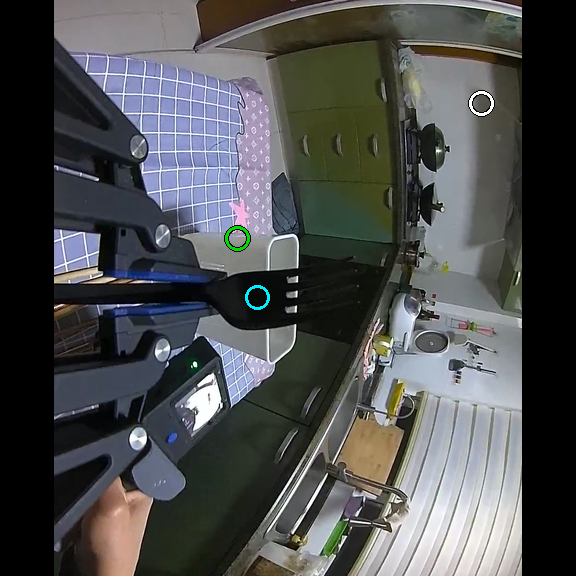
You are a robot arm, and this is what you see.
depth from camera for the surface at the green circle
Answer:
~30.8 cm
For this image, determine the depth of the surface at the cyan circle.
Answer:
~11.1 cm
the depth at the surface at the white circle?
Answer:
~130.2 cm
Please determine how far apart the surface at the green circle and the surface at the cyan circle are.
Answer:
~20.9 cm
